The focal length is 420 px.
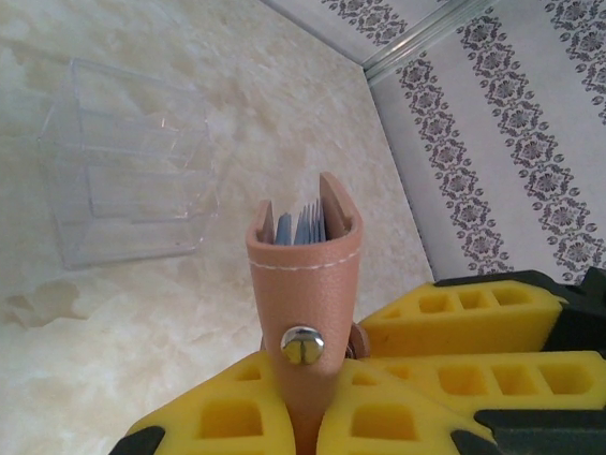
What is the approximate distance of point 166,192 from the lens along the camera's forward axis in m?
0.355

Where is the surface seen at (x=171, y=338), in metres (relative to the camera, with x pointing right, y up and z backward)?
(-0.097, -0.081, -0.308)

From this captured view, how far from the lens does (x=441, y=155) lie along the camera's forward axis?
0.797 m

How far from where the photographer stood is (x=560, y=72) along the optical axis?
0.676m

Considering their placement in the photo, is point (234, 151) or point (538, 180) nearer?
point (234, 151)

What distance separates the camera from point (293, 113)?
22.16 inches

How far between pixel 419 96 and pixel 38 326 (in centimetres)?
77.3

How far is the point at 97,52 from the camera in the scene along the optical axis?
0.354 meters

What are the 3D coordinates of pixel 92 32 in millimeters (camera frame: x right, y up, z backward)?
(-180, 167, -359)

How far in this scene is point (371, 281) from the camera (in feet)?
1.814

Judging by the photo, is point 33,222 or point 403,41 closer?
point 33,222

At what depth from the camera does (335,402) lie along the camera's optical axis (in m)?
0.071

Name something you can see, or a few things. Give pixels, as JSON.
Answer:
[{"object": "clear plastic box", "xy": [128, 177]}]

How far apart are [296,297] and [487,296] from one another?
9.3 centimetres

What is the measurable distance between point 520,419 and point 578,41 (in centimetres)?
77.4

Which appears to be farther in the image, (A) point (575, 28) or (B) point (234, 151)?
(A) point (575, 28)

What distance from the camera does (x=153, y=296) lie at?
0.310 metres

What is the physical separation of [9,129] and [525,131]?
0.717m
